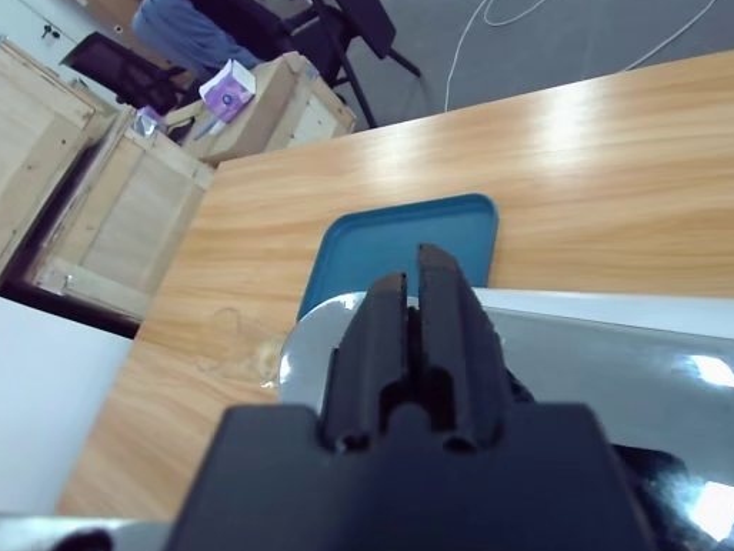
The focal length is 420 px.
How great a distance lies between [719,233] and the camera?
27.8cm

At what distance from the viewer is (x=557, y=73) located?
1.462 metres

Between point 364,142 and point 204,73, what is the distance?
1.531 meters

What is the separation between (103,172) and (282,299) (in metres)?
0.817

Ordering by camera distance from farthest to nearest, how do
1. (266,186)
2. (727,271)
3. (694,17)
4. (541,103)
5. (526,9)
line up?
(526,9) → (694,17) → (266,186) → (541,103) → (727,271)

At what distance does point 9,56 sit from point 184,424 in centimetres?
93.4

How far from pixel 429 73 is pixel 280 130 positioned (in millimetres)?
813

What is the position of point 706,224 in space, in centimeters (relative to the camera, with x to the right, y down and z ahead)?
(24.4, -3.7, 28.6)

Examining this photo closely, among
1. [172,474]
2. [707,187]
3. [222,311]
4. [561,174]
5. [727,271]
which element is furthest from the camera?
[222,311]

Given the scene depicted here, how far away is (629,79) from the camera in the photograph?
1.246 feet

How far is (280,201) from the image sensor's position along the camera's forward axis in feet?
2.122

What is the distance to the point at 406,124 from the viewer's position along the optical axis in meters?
0.549

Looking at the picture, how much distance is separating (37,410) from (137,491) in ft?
1.196

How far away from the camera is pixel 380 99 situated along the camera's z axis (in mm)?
2034

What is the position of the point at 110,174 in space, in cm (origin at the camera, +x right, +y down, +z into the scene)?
(-62.0, -24.2, 111.4)

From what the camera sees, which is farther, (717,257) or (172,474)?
(172,474)

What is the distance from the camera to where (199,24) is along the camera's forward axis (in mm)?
1697

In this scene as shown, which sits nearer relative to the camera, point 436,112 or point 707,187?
point 707,187

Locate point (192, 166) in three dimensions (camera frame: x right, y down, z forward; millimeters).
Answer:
(-474, -296, 1236)

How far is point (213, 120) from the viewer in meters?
1.628

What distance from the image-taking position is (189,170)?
1229mm

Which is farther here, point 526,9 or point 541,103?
point 526,9

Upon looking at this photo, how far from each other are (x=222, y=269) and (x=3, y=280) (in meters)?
0.648
